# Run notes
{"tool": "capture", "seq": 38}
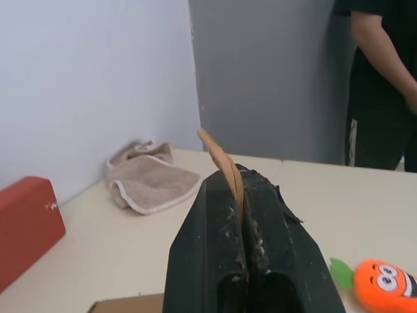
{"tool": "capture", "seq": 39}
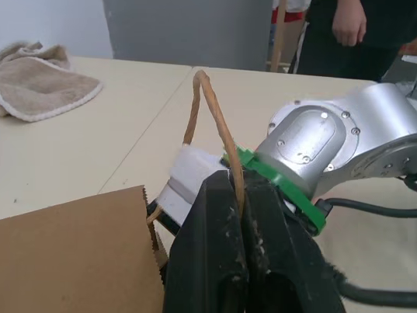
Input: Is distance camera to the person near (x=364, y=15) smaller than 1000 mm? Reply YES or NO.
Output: YES.
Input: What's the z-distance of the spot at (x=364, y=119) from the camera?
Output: Seen from the camera, the spot at (x=364, y=119) lies at a depth of 186 mm.
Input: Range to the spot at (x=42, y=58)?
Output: The spot at (x=42, y=58) has a depth from the camera of 621 mm.
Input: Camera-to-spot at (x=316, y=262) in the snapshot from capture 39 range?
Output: Along the camera's viewing axis, the spot at (x=316, y=262) in the snapshot from capture 39 is 61 mm out.
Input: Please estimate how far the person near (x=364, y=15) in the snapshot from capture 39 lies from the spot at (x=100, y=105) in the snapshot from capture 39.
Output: The segment joining the person near (x=364, y=15) in the snapshot from capture 39 and the spot at (x=100, y=105) in the snapshot from capture 39 has a length of 721 mm.
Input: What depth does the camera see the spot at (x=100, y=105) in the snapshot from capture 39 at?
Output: The distance between the lens and the spot at (x=100, y=105) in the snapshot from capture 39 is 529 mm.
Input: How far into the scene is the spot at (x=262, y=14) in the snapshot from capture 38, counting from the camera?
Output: The z-distance from the camera to the spot at (x=262, y=14) in the snapshot from capture 38 is 885 mm.
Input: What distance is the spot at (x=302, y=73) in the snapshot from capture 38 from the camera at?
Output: The spot at (x=302, y=73) in the snapshot from capture 38 appears at a camera distance of 937 mm.
